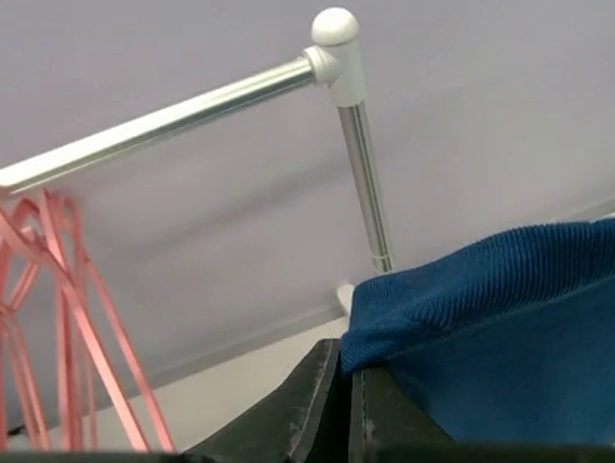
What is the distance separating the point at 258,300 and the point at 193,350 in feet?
0.410

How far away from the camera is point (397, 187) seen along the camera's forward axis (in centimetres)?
76.2

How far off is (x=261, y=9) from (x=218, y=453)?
549 mm

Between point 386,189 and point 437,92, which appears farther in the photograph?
point 386,189

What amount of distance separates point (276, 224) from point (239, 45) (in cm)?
23.2

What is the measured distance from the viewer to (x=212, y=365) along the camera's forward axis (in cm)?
83.7

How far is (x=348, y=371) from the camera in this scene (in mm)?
120

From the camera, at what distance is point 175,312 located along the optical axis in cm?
78.7

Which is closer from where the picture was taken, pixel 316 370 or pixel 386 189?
pixel 316 370

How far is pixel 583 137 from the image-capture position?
799 millimetres

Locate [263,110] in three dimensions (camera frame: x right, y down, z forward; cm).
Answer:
(-4.5, -12.6, 63.7)

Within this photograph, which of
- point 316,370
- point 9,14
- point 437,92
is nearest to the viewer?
point 316,370

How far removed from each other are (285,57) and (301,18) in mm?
41

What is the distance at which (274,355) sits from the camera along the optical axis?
0.829 metres

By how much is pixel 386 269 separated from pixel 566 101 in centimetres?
39.4

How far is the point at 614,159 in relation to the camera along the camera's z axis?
0.847 m

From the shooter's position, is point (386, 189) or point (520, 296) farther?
point (386, 189)

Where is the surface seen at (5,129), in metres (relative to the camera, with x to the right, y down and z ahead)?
(-0.276, -0.091, 0.571)

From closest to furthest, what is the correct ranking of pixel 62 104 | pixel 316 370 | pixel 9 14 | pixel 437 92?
pixel 316 370 → pixel 9 14 → pixel 62 104 → pixel 437 92

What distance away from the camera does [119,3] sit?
1.748ft

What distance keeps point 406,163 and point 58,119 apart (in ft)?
1.292

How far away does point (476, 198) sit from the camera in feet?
2.676

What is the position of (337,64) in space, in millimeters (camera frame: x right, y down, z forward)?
(21, -111, 401)
